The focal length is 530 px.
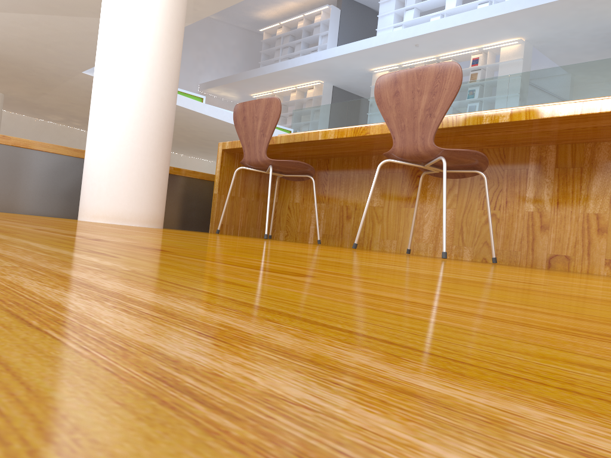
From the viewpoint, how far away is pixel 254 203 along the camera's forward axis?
3.67m

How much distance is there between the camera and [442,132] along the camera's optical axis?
91.5 inches

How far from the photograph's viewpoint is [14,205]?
287 cm

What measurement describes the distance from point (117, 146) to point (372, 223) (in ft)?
4.74

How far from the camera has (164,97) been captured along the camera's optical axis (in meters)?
2.72

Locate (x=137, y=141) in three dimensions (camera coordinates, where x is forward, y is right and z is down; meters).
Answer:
(2.63, -0.83, -0.44)

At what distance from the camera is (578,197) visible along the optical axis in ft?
7.41

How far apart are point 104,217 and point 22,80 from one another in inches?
352

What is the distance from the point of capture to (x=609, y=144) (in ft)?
7.18

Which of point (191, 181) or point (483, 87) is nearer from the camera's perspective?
point (191, 181)

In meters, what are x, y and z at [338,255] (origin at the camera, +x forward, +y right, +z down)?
(0.87, 0.05, 0.04)

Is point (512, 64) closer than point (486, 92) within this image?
No

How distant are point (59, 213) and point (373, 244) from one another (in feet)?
5.94

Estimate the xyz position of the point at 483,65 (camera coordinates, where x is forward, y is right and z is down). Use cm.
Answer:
(1039, 350, -322)

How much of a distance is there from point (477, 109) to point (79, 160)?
7.71 metres

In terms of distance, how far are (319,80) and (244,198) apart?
423 inches

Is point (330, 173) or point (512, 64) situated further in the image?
point (512, 64)

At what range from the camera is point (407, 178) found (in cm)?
292

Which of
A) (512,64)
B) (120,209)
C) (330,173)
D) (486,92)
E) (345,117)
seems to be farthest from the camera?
(345,117)

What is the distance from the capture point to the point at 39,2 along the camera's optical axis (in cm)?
658

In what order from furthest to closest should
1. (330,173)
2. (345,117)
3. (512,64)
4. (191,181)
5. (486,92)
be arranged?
(345,117), (512,64), (486,92), (191,181), (330,173)

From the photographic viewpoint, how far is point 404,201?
9.57 ft

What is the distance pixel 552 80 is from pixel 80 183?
7666 millimetres
